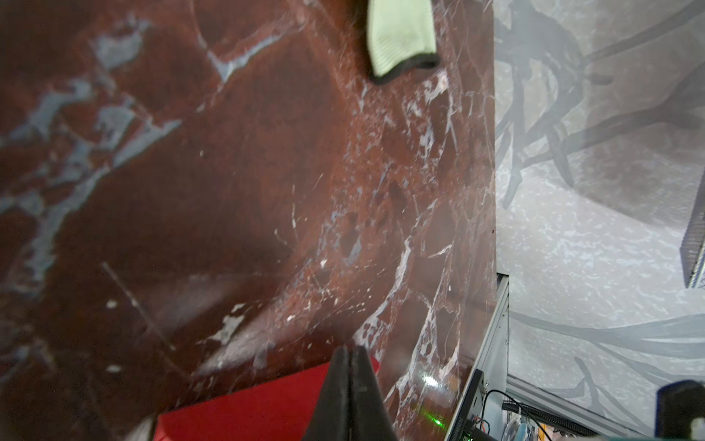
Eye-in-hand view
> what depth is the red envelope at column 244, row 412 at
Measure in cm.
About 9.4 centimetres
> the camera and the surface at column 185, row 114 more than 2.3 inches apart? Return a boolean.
True
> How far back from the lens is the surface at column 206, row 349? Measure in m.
About 0.093 metres
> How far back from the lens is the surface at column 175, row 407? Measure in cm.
About 8.7 centimetres
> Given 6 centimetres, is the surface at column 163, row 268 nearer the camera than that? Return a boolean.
False
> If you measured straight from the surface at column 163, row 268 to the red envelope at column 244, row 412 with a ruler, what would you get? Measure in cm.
About 5.9 centimetres
